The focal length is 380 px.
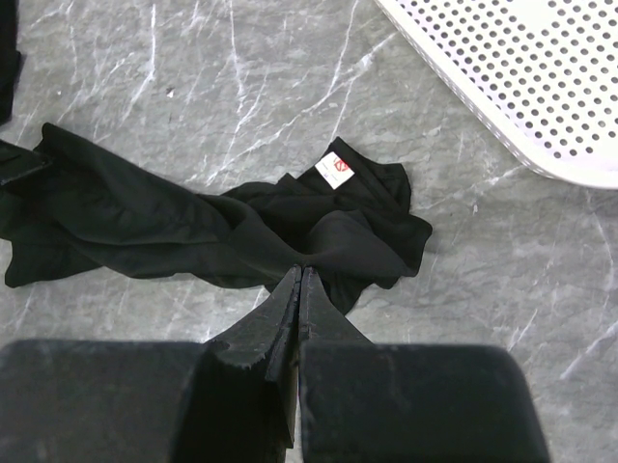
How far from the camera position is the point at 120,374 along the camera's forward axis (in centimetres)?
3.2

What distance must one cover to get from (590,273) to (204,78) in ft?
1.432

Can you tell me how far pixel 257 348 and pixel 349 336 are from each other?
0.021m

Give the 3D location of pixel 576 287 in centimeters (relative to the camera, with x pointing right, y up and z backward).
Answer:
(21.8, -4.9, -31.5)

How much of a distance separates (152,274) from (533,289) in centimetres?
38.0

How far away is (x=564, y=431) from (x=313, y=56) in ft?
1.373

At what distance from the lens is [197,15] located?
453 millimetres

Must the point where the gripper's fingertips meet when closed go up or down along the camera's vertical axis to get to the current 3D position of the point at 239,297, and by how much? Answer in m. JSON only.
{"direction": "down", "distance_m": 0.053}

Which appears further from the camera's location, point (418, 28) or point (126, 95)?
point (126, 95)

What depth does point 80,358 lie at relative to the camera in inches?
1.31

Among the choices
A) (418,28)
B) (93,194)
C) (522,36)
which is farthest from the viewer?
(93,194)

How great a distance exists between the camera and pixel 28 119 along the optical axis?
509 mm

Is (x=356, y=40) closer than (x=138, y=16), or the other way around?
(x=356, y=40)

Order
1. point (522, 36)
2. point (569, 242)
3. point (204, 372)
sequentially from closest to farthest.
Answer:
point (204, 372)
point (569, 242)
point (522, 36)

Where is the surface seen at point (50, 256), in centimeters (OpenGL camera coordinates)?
(-33.0, -3.3, -46.7)

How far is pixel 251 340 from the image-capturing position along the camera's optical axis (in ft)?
0.259

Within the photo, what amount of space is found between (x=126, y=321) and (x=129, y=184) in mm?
157

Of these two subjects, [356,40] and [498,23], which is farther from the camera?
[356,40]

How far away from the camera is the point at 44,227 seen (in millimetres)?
464

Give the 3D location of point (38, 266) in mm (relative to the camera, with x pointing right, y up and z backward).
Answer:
(-348, -47, -470)

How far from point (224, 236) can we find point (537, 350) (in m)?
0.304

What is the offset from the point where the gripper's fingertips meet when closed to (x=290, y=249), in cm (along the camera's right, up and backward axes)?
(-2.0, 0.0, -21.1)

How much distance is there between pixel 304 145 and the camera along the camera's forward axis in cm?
39.6

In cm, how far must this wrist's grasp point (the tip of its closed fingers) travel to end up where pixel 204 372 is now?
11.3

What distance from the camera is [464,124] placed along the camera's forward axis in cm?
35.5

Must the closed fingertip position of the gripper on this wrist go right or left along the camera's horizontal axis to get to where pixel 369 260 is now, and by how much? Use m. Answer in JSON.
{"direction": "right", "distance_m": 0.052}

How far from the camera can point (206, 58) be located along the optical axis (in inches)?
17.42
